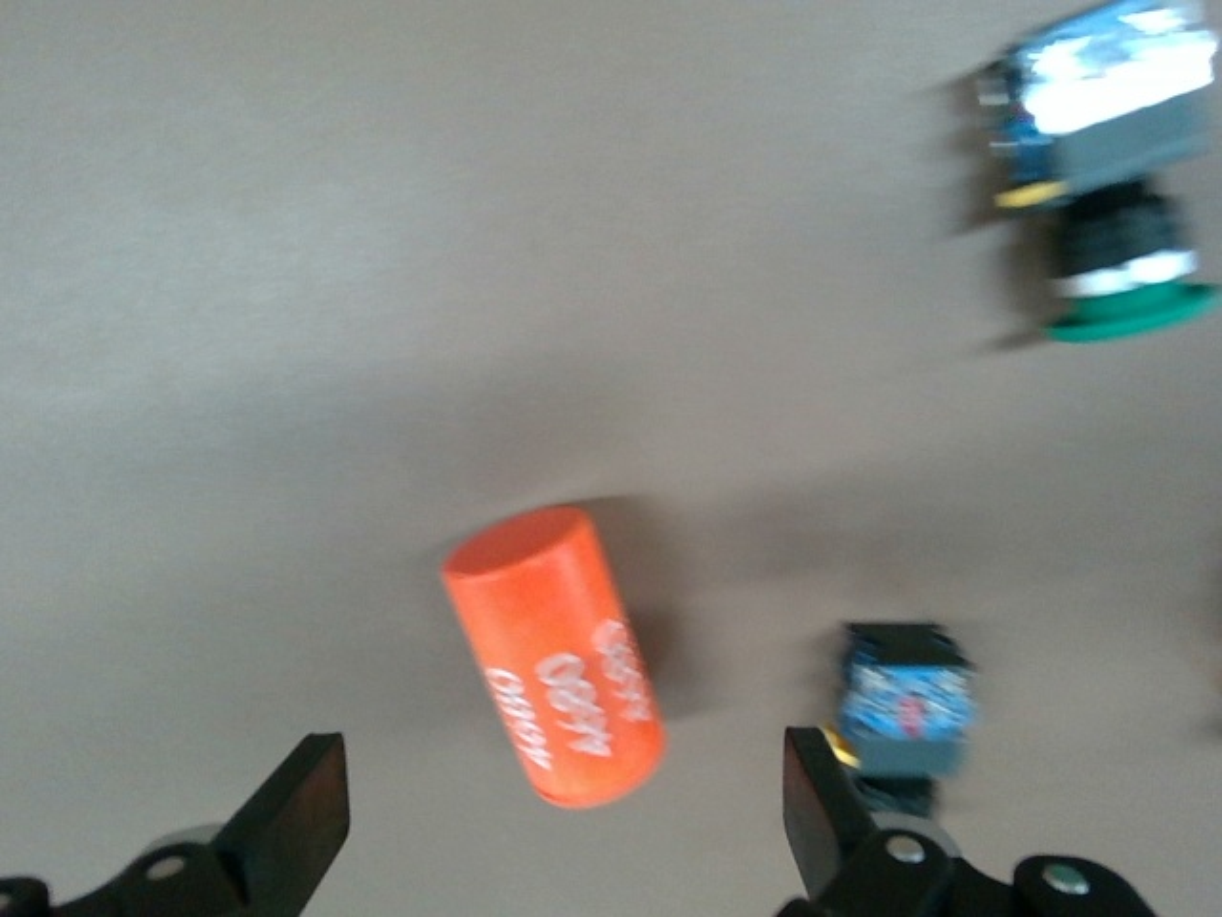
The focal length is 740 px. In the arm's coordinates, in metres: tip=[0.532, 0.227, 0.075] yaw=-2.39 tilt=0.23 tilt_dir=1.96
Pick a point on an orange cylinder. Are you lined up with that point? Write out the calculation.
Orange cylinder: pixel (554, 656)
Going straight down, the gripper lands at: (595, 630)
Offset right in the picture ~ -0.011 m
Offset up in the picture ~ -0.006 m
Picture right, in the arm's axes = (cos(yaw), sin(yaw)) = (cos(-2.39), sin(-2.39)) = (-0.731, -0.683)
Picture up, in the arm's axes = (-sin(yaw), cos(yaw)) = (0.683, -0.731)
Move = offset right * picture right + offset up * picture up = -0.011 * (-0.731, -0.683) + (-0.006) * (0.683, -0.731) = (0.004, 0.012) m
Target = tip + move = (0.532, 0.227) + (0.004, 0.012) = (0.536, 0.239) m
Length of the move = sqrt(0.004**2 + 0.012**2) = 0.013 m
Lined up (within 0.02 m)? 0.013 < 0.02, so yes
